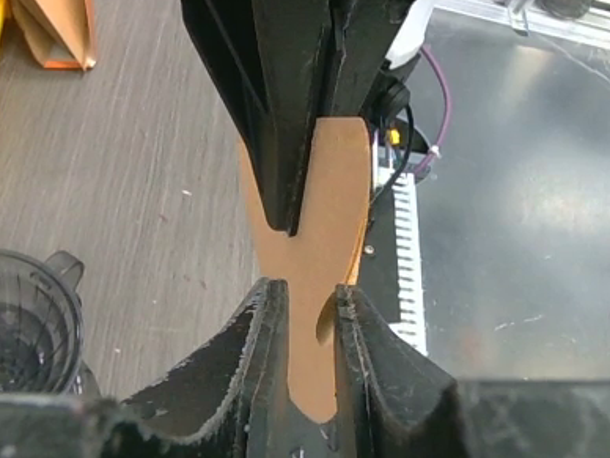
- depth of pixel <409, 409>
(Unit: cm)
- 7.2 centimetres
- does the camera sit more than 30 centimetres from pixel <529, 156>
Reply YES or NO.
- YES
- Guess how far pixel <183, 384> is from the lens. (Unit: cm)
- 8.5 centimetres
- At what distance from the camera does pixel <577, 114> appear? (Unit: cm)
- 75.9 centimetres
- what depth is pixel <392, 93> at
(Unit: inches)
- 20.6 inches
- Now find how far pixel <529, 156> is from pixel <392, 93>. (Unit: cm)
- 25.8 centimetres
